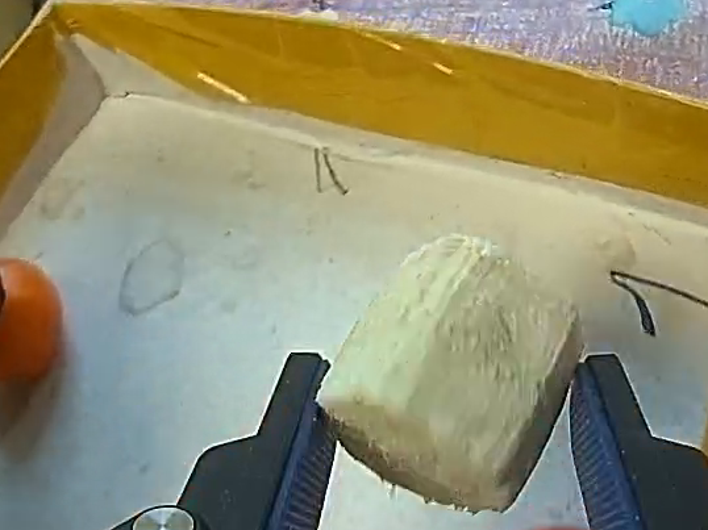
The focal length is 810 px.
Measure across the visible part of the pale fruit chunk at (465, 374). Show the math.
Physical size ≈ 3.0 cm
Endpoints: (360, 318), (555, 422)
Size in pixels = √((555 - 360)² + (422 - 318)²) = 221 px
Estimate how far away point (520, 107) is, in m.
0.182
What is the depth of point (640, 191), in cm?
18.2
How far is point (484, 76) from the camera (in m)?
0.181
